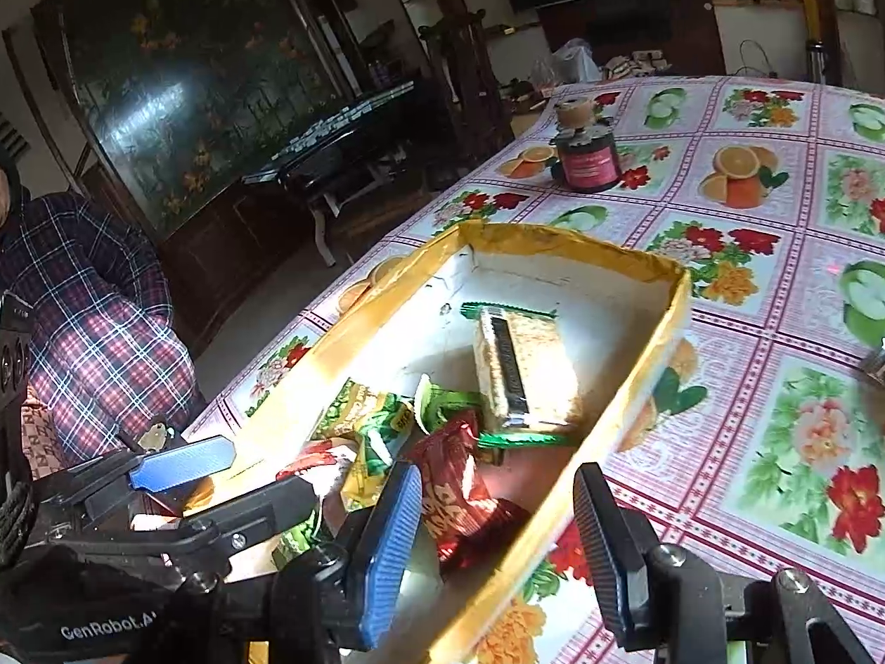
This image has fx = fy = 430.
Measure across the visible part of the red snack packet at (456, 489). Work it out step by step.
Physical size ≈ 6.1 cm
Edge pixels: (428, 436), (490, 553)
Apparent size = √((490 − 428)² + (553 − 436)²) = 132 px
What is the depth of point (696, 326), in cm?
23.5
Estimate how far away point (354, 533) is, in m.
0.086
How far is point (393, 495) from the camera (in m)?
0.099
